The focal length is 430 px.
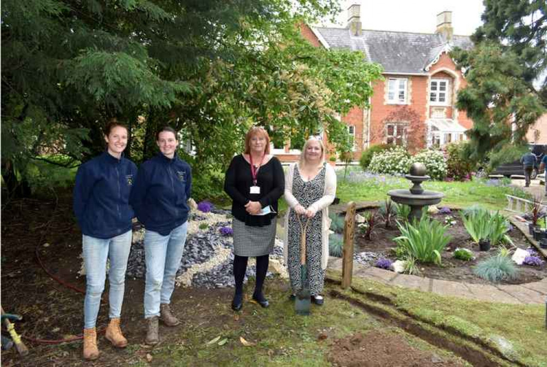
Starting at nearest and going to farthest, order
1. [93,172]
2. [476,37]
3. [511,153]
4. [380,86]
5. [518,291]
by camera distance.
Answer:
1. [93,172]
2. [518,291]
3. [511,153]
4. [476,37]
5. [380,86]

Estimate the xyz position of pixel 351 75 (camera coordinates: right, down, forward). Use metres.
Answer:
(1.68, -2.34, 9.39)

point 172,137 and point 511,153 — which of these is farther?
point 511,153

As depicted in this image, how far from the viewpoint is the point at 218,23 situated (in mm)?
4238

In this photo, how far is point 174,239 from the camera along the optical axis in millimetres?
3752

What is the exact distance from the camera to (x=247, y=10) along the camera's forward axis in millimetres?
4176

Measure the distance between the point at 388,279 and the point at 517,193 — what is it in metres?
9.53

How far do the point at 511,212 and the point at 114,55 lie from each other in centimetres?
852

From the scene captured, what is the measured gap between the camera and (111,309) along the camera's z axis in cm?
351

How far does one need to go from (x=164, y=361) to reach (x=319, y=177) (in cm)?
208

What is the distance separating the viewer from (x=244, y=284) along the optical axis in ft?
15.6

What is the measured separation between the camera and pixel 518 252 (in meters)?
5.83

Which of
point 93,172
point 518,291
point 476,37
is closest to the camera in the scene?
point 93,172

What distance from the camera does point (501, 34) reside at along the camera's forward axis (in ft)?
50.4

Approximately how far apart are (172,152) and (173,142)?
0.08m

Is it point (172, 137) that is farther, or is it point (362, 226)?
point (362, 226)

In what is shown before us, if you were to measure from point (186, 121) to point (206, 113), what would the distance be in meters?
0.74

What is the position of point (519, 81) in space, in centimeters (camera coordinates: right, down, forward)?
(722, -299, 1273)

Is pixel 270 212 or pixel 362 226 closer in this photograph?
pixel 270 212

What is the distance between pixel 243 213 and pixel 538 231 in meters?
4.91

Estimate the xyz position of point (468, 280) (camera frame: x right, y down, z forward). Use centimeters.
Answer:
(232, 116, 518)

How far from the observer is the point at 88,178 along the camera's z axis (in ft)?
10.4

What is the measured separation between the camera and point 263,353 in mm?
3373
